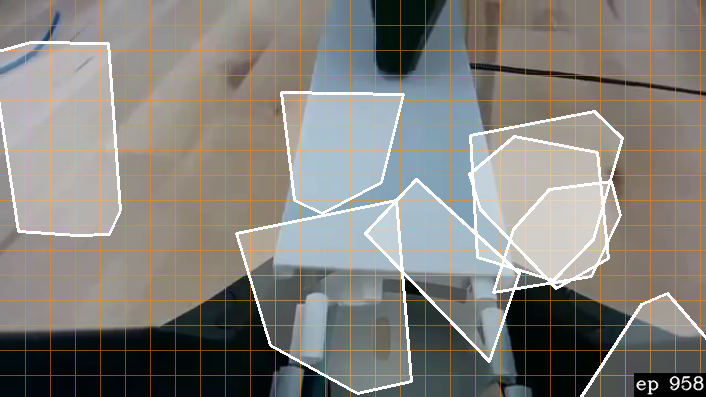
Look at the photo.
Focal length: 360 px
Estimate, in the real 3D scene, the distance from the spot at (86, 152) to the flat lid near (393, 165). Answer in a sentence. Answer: The segment joining the spot at (86, 152) and the flat lid near (393, 165) has a length of 15.5 centimetres.
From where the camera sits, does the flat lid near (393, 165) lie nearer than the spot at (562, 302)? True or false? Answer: False
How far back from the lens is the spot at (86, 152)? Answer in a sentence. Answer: Judging by eye, the spot at (86, 152) is 16.5 centimetres from the camera.
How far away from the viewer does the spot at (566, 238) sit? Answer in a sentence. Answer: The spot at (566, 238) appears at a camera distance of 12.1 centimetres.
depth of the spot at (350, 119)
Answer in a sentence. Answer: The camera sees the spot at (350, 119) at a depth of 10.1 centimetres.
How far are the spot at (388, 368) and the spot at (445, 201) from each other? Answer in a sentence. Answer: As the crow flies, the spot at (388, 368) to the spot at (445, 201) is 5.3 centimetres.
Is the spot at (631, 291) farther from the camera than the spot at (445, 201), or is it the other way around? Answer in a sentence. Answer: When the spot at (631, 291) and the spot at (445, 201) are compared by camera distance, the farther is the spot at (631, 291).
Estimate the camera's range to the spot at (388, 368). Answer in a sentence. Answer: The camera is separated from the spot at (388, 368) by 10.3 centimetres.
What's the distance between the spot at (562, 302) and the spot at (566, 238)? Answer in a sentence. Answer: The estimated distance from the spot at (566, 238) to the spot at (562, 302) is 6.0 centimetres.
